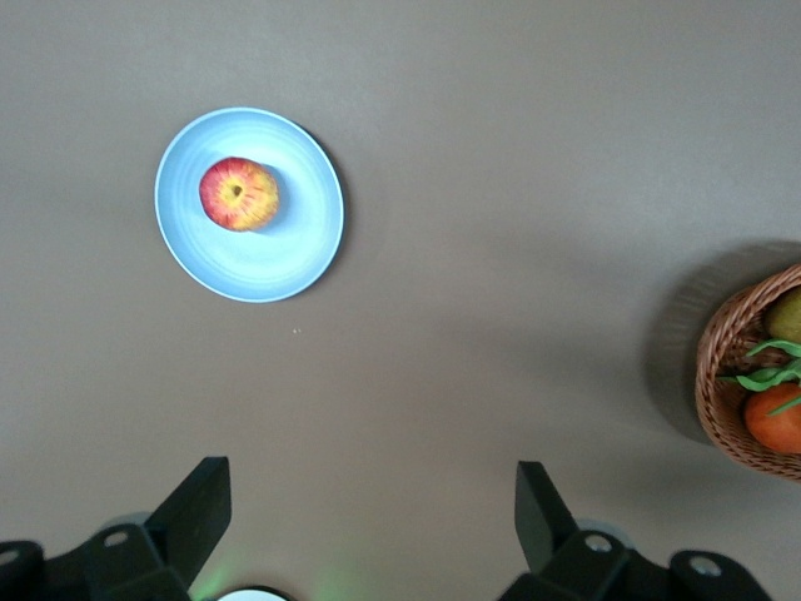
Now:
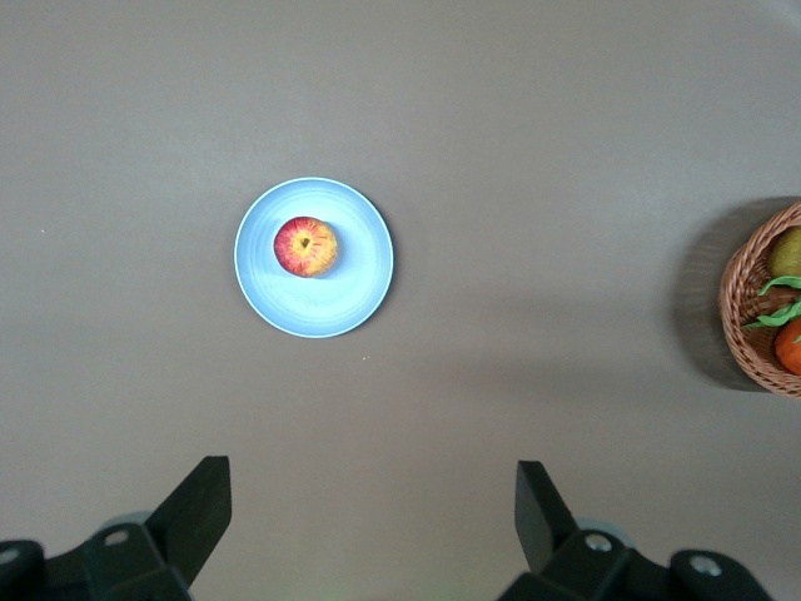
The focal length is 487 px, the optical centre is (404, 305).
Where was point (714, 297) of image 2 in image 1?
[695, 338]
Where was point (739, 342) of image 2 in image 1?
[707, 398]
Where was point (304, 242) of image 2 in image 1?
[236, 190]
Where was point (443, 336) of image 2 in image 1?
[388, 322]
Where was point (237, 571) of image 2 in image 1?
hidden
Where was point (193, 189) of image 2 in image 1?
[116, 93]
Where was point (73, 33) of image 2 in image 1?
out of view
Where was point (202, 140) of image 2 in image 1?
[132, 32]
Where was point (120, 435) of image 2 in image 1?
[12, 361]
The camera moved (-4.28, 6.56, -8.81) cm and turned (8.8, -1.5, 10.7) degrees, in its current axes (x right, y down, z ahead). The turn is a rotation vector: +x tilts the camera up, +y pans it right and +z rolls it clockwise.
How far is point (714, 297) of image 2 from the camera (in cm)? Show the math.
In image 1: (695, 338)
Lens distortion: small
Without the rotation = (695, 338) rotated by (-8.8, 1.5, -10.7) degrees = (725, 357)
Parallax in y = 357 − 297 = 60 px
Pixels from centre = 357 − 305 = 52 px
Depth = (focal length × move down − pixels from centre × move ahead) / parallax = (487 × 6.56 − 52 × (-8.81)) / 60 = (3194.72 − (-458.12)) / 60 = 3652.84 / 60 = 60.9 cm
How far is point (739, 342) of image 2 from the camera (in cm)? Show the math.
In image 1: (707, 398)
Lens distortion: small
Without the rotation = (707, 398) rotated by (-8.8, 1.5, -10.7) degrees = (755, 417)
Parallax in y = 417 − 342 = 75 px
Pixels from centre = 417 − 305 = 112 px
Depth = (focal length × move down − pixels from centre × move ahead) / parallax = (487 × 6.56 − 112 × (-8.81)) / 75 = (3194.72 − (-986.72)) / 75 = 4181.44 / 75 = 55.8 cm
